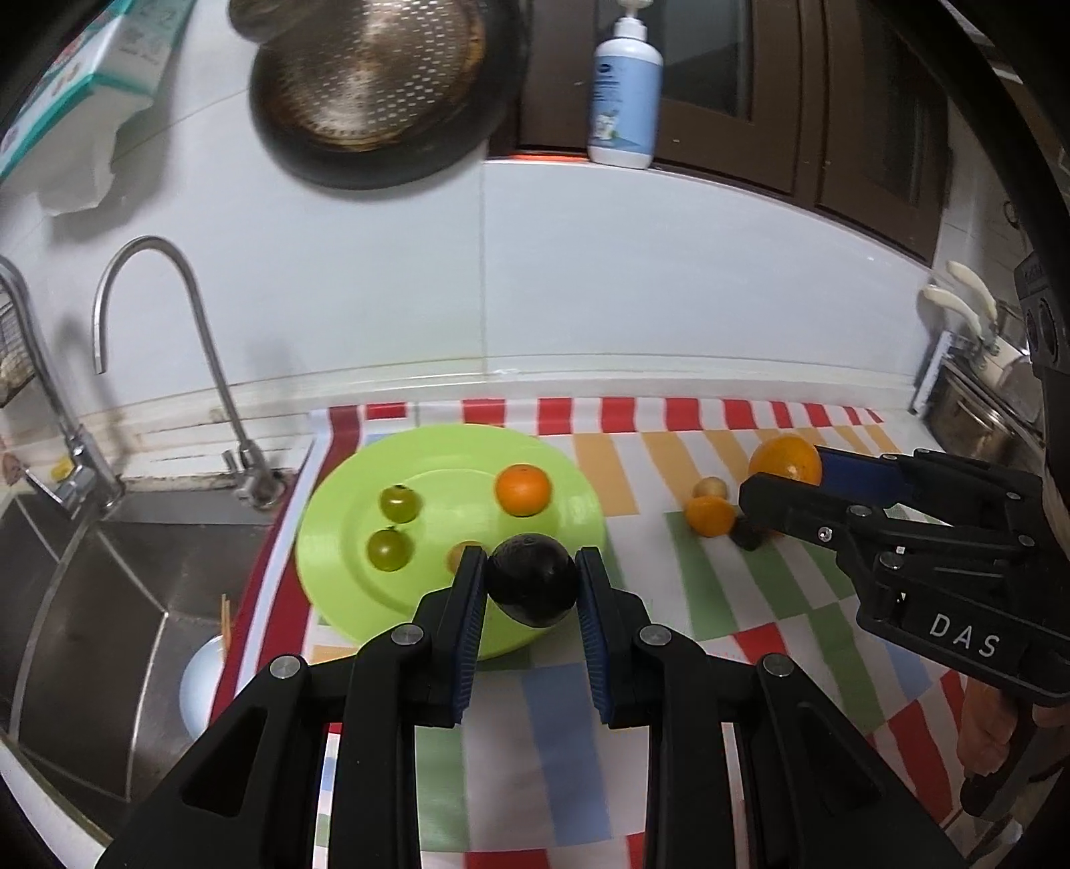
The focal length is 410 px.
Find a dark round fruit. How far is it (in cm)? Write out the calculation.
Location: (533, 577)
Endpoints: (499, 545), (566, 612)
Span in pixels = sqrt((566 - 499)^2 + (612 - 545)^2) = 95 px
True span ≈ 2.6 cm
Depth = focal length * true span / span in pixels = 410 * 2.6 / 95 = 11.2 cm
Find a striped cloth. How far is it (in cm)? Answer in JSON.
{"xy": [525, 785], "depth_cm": 15.8}
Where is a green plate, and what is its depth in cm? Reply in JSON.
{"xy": [451, 466], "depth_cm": 33.7}
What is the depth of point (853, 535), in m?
0.088
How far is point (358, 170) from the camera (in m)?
0.235
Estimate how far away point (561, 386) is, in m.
0.393
